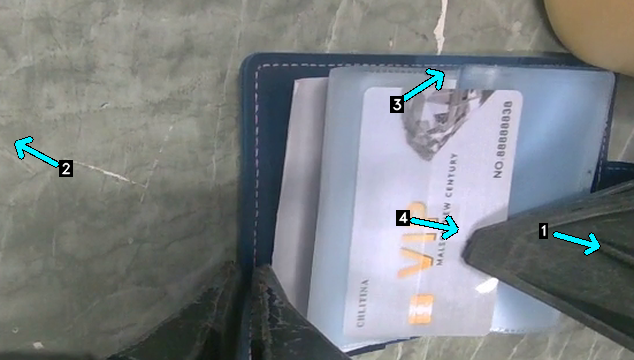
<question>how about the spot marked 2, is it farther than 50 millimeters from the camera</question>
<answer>yes</answer>
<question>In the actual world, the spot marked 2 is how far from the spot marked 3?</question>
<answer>120 millimeters</answer>
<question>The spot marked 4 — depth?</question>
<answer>173 millimeters</answer>
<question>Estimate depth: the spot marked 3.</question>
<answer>157 millimeters</answer>
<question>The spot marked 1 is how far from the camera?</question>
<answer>160 millimeters</answer>
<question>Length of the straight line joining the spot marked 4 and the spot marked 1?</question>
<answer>41 millimeters</answer>
